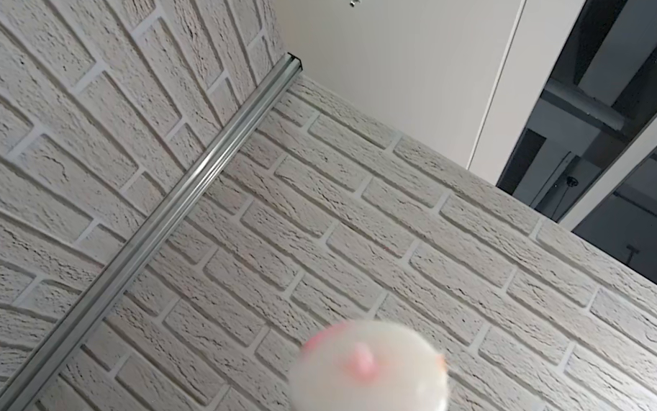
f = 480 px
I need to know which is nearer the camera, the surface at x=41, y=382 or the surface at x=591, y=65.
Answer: Out of the surface at x=41, y=382 and the surface at x=591, y=65, closest to the camera is the surface at x=41, y=382.
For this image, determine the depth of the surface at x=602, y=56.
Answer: Looking through the camera, the surface at x=602, y=56 is about 80.6 inches away.
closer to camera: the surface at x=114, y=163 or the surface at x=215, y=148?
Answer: Weighing the surface at x=114, y=163 against the surface at x=215, y=148 for camera distance, the nearer is the surface at x=114, y=163.
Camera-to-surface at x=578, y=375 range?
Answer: The depth at the surface at x=578, y=375 is 25.0 inches.
